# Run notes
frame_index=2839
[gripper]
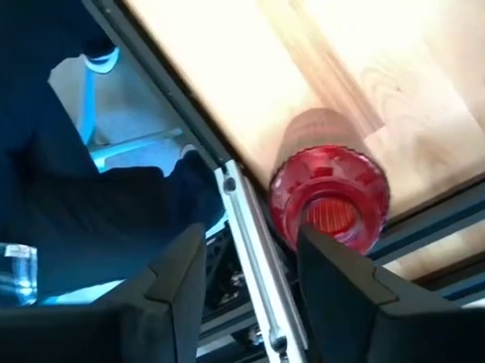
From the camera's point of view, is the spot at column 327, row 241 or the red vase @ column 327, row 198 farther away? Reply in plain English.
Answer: The farther one is the red vase @ column 327, row 198.
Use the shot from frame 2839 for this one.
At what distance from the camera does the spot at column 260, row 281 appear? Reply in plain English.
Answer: Around 212 mm.
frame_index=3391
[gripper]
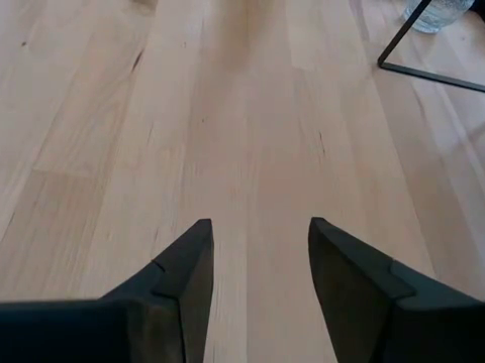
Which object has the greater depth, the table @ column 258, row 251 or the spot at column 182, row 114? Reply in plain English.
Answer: Probably the spot at column 182, row 114.
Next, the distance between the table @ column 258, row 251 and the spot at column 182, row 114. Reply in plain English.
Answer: 123 mm or so.
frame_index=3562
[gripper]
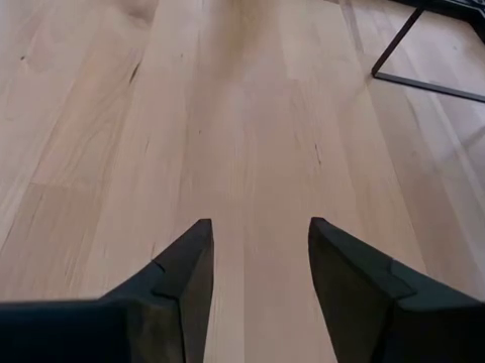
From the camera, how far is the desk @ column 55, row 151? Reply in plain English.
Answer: Somewhere near 217 mm.
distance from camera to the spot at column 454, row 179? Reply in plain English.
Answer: Roughly 317 mm from the viewpoint.
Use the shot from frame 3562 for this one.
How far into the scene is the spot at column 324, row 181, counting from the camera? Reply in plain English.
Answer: Approximately 270 mm.
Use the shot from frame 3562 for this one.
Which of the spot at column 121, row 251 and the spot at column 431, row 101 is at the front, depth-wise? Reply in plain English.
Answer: The spot at column 121, row 251 is closest.
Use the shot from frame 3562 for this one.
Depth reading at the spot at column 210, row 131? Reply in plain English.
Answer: Close to 266 mm.
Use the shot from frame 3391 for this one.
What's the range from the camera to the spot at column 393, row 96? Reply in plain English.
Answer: I'd say 350 mm.
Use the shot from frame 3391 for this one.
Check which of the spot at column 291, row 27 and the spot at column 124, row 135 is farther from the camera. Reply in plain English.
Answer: That would be the spot at column 291, row 27.
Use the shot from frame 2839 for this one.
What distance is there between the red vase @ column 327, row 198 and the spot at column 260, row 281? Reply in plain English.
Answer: Roughly 101 mm.
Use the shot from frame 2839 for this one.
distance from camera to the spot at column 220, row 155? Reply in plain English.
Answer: 260 mm from the camera.
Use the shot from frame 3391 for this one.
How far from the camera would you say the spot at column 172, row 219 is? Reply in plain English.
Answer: It's 207 mm away.
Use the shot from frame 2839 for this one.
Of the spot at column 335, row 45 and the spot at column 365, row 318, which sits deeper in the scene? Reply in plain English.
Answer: The more distant is the spot at column 335, row 45.
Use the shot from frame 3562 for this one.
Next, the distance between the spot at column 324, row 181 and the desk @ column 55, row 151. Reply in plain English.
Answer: It comes to 203 mm.
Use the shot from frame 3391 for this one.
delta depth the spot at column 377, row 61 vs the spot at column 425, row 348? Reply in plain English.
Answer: Estimated 327 mm.
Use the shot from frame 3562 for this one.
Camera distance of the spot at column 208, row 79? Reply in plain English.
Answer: It's about 303 mm away.
